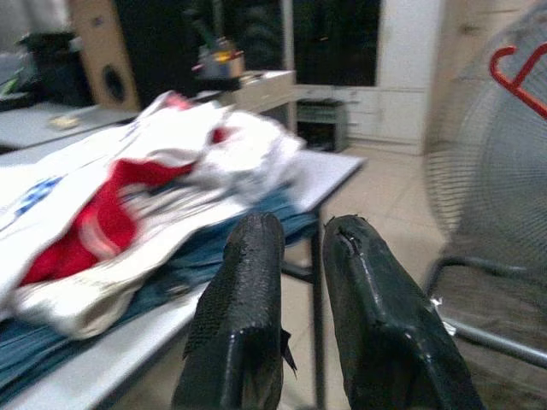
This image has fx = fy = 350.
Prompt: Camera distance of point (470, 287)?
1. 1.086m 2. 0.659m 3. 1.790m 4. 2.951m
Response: 2

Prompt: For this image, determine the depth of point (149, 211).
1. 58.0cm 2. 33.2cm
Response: 2

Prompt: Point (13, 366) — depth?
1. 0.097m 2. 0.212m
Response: 2

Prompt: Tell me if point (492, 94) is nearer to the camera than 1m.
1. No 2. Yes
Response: 2

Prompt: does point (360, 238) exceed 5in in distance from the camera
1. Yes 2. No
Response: 2

